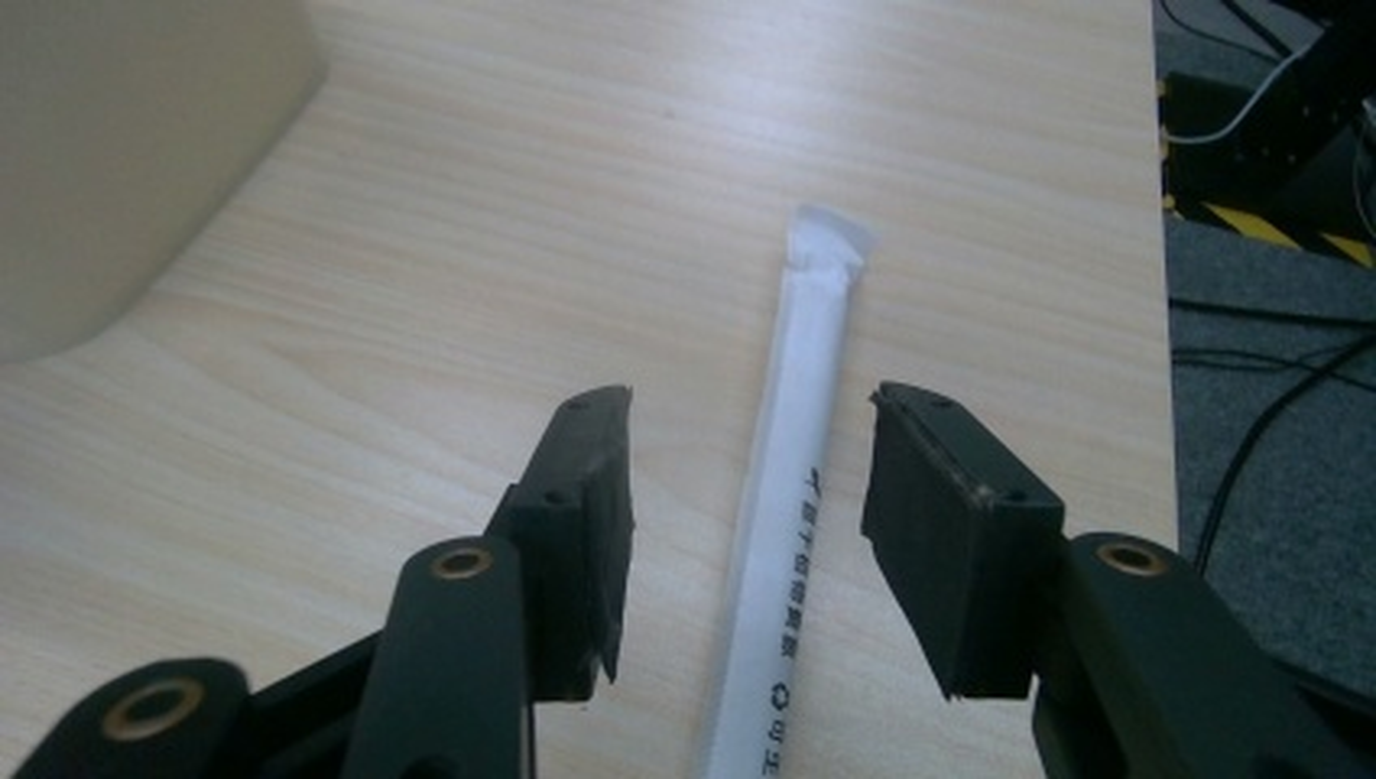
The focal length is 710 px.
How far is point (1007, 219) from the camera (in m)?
0.213
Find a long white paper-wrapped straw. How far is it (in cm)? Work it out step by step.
Location: (796, 472)
Opposite edges: (746, 490), (819, 503)
Size in the image = sqrt((819 - 746)**2 + (503 - 490)**2) = 74 px
True size ~ 1.6 cm
Distance from the camera = focal length * true size / size in the image = 710 * 1.6 / 74 = 15.4 cm
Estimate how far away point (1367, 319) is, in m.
1.054
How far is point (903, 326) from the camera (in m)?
0.192
